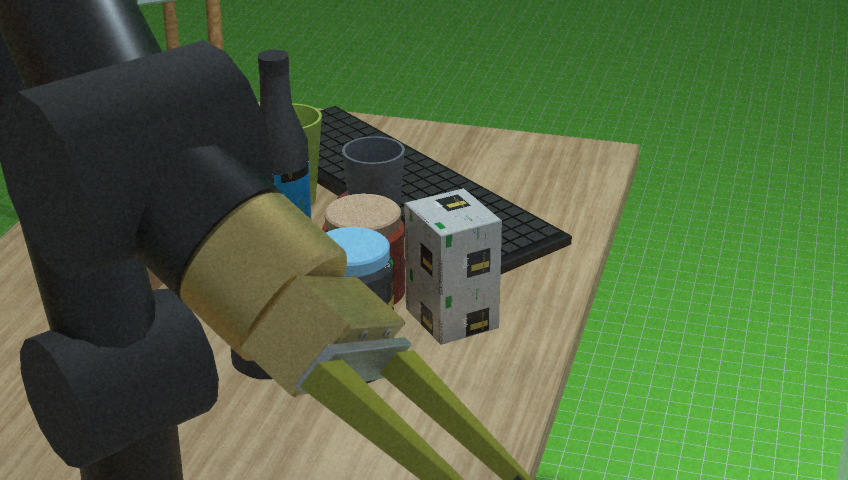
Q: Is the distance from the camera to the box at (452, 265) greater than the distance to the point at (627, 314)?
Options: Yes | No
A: No
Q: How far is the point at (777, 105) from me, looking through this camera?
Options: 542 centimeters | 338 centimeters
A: 338 centimeters
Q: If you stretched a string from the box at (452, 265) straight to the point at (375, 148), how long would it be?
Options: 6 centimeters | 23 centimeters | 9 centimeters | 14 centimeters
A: 23 centimeters
